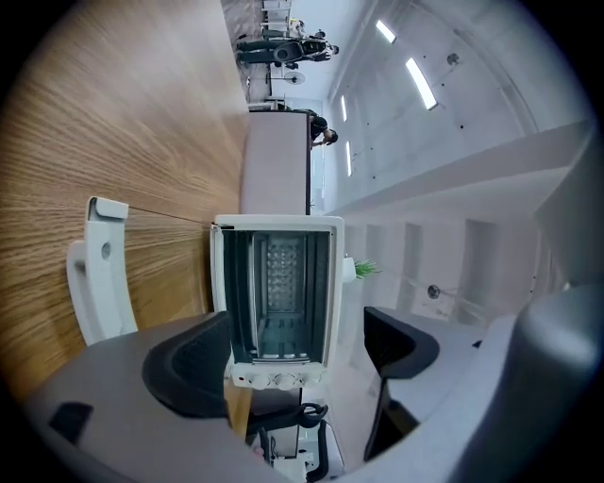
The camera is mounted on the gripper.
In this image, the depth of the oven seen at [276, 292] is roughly 0.5 meters.
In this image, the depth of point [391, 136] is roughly 2.6 meters.
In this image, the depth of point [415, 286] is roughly 2.3 meters.
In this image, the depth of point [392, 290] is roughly 3.0 meters.
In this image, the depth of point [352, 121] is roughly 3.9 meters.
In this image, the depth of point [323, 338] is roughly 0.3 meters.
